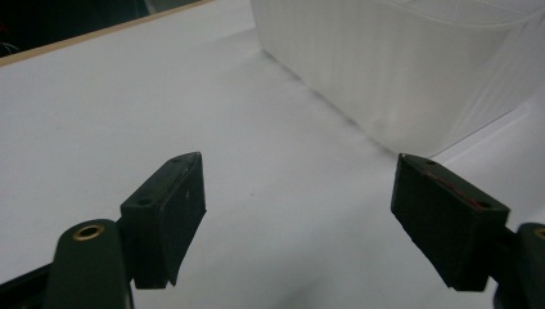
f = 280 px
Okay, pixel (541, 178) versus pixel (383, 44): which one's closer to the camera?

pixel (383, 44)

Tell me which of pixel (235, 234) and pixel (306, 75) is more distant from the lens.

pixel (306, 75)

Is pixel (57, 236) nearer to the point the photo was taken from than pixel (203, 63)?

yes

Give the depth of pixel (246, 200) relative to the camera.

17.6 cm

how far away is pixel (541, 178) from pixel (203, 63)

29.2 cm

